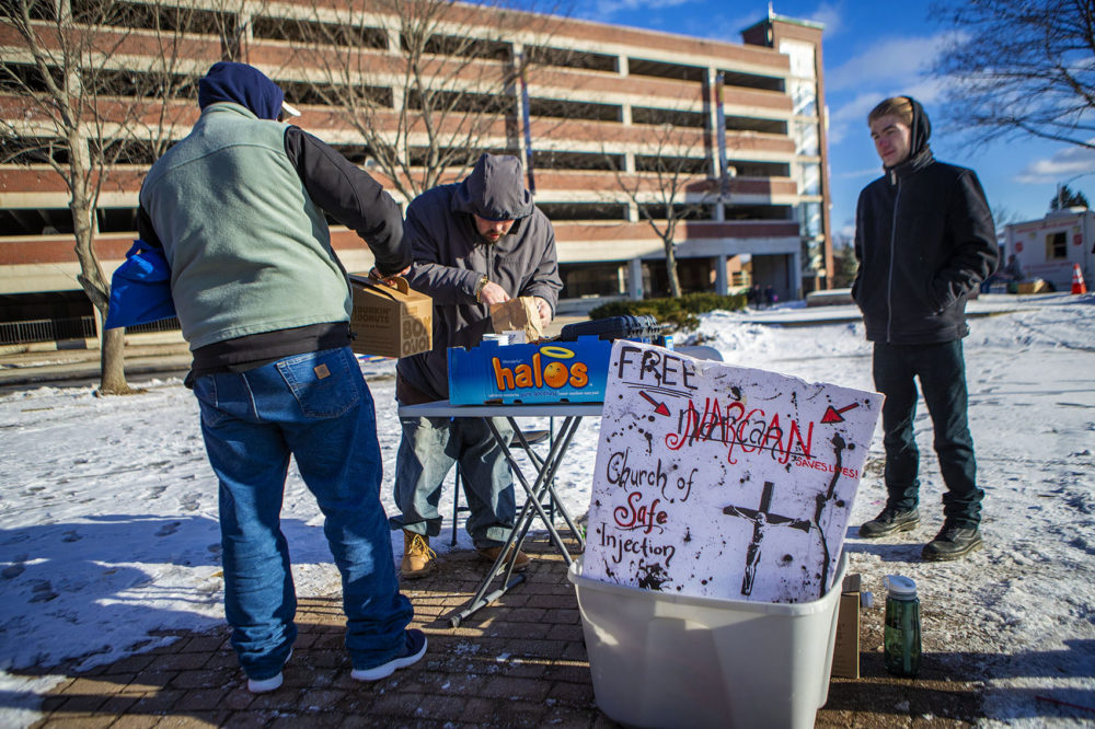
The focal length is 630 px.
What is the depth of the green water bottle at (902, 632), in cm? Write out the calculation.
Opposite edges: (902, 575), (902, 676)
Physical size ≈ 31.9 cm
Apparent size = 676 - 575 = 101 px
Distance from the camera = focal length × physical size / apparent size = 630 × 31.9 / 101 = 199.0 cm
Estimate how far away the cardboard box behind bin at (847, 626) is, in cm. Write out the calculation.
Opposite edges: (847, 575), (845, 678)
Physical size ≈ 32.9 cm
Apparent size = √((847 - 845)² + (678 - 575)²) = 103 px
Distance from the camera = focal length × physical size / apparent size = 630 × 32.9 / 103 = 201.2 cm
